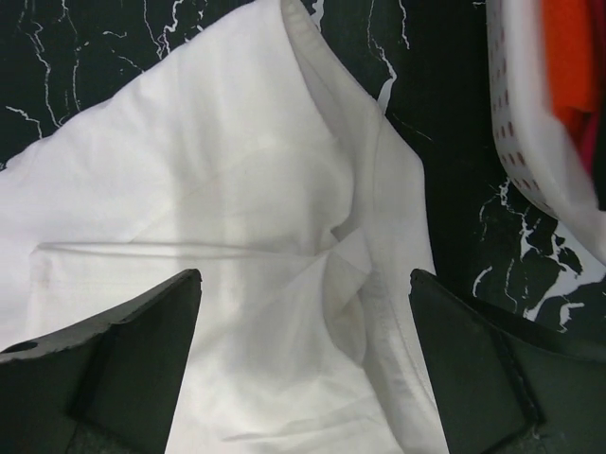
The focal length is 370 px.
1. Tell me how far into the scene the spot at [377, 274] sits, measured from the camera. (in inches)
It's roughly 7.1 in from the lens.
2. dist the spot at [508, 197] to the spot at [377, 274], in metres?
I get 0.073 m.
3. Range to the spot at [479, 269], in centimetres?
Looks like 17.9 cm.
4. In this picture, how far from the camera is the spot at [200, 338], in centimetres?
Its depth is about 18.3 cm.
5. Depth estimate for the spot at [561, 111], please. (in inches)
Close to 3.4 in.
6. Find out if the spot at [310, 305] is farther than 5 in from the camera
yes
